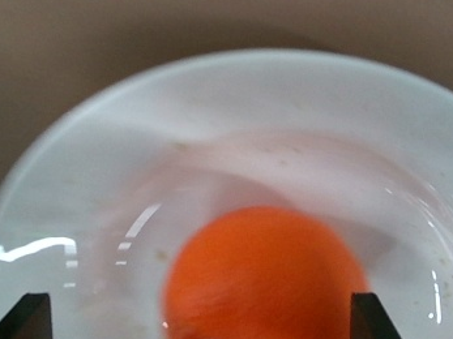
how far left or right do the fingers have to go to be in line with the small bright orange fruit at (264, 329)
I'd say 0.8 inches right.
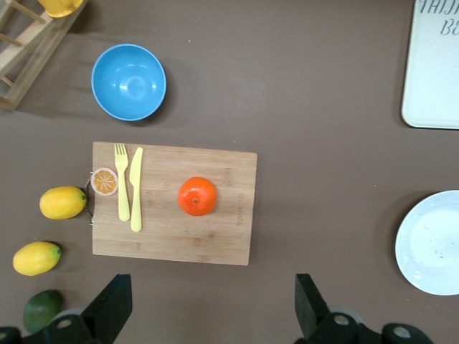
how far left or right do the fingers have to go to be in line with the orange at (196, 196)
I'd say 2.1 inches left.
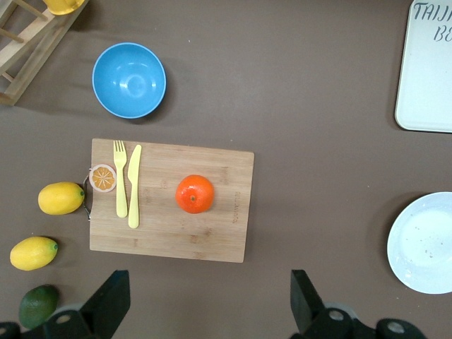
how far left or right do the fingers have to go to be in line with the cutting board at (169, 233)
I'd say 4.5 inches left.
